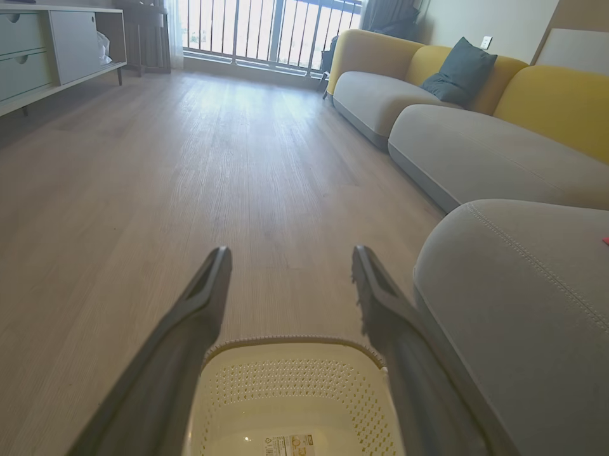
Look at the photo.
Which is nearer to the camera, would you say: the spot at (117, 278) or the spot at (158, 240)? spot at (117, 278)
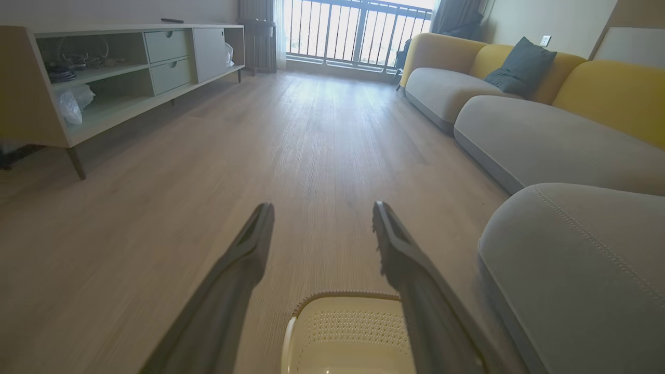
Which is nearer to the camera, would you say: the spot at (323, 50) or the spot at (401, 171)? spot at (401, 171)
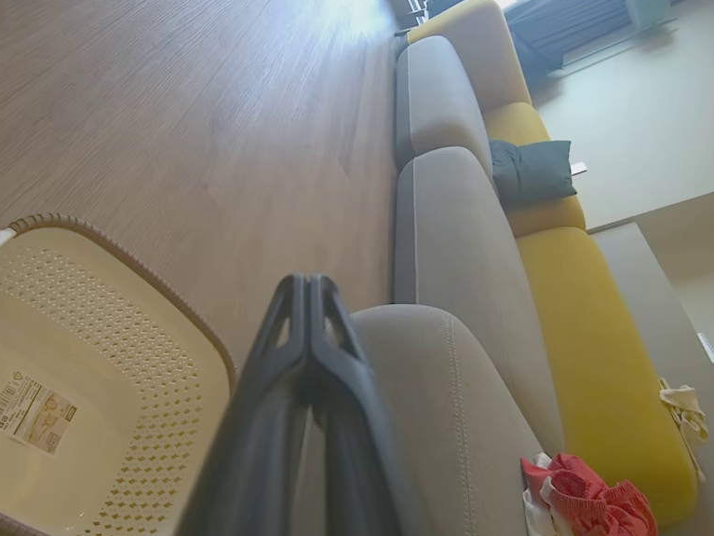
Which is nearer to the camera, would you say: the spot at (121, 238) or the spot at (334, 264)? spot at (121, 238)
